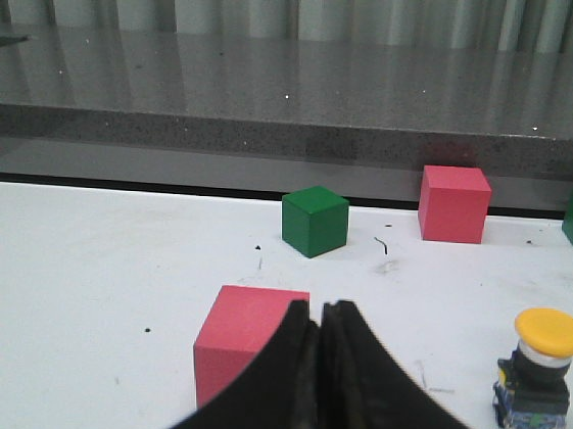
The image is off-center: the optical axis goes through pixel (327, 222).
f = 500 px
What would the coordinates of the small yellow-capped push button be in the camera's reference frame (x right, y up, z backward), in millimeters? (127, -62, -283)
